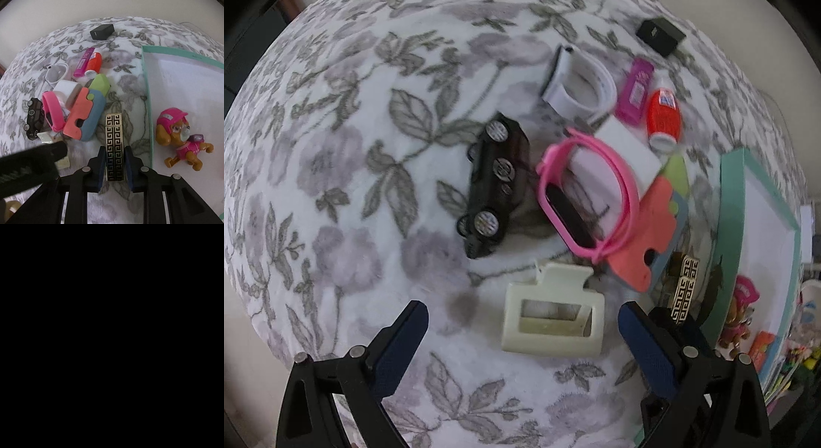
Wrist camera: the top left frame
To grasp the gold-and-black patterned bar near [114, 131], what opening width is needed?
0.020 m
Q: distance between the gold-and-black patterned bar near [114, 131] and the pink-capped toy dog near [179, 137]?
0.073 m
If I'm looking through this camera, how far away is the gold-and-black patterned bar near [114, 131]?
0.123 m
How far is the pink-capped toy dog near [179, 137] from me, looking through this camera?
0.090 m
